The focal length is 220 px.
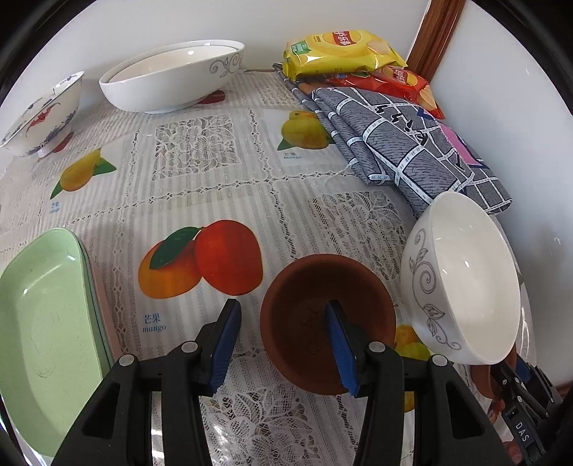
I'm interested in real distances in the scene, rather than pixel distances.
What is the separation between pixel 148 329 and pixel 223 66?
253 millimetres

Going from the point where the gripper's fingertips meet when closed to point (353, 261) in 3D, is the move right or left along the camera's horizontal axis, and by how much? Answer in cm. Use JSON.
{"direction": "right", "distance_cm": 3.8}

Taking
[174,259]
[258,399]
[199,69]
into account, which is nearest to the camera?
[258,399]

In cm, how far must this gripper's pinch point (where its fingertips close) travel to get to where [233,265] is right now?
4.0

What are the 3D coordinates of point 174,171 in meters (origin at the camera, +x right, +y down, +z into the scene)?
(-0.092, -0.066, 0.162)

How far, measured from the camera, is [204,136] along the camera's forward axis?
0.605ft

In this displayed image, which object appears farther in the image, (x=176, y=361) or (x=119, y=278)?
(x=119, y=278)

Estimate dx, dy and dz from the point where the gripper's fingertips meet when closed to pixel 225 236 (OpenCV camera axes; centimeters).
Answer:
(-3.8, -4.3, 1.3)

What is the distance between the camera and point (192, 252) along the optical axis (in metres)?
0.135

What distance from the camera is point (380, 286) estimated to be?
0.363ft

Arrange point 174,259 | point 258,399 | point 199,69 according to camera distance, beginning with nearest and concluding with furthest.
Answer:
point 258,399, point 174,259, point 199,69

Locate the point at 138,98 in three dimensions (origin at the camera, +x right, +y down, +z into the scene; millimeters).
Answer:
(-154, -160, 153)

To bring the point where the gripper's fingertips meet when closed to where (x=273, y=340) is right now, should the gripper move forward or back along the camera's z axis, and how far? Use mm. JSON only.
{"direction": "back", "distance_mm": 37}

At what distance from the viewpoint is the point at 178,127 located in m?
0.185

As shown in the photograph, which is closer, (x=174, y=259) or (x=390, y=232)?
(x=174, y=259)

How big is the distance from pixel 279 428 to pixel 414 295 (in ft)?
0.353

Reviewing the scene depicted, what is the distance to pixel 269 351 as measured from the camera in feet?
0.298

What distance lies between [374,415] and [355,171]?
0.190 metres

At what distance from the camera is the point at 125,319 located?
0.352 feet

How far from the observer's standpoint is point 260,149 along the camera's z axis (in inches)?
7.34

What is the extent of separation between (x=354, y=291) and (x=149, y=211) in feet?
0.499

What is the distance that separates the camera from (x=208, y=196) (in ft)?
0.512

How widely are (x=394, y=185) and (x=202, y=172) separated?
171 millimetres

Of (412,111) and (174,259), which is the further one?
(412,111)

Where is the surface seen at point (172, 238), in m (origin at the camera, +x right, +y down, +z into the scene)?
(-0.075, -0.007, 0.137)

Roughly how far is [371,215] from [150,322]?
0.179 metres

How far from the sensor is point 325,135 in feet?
0.696
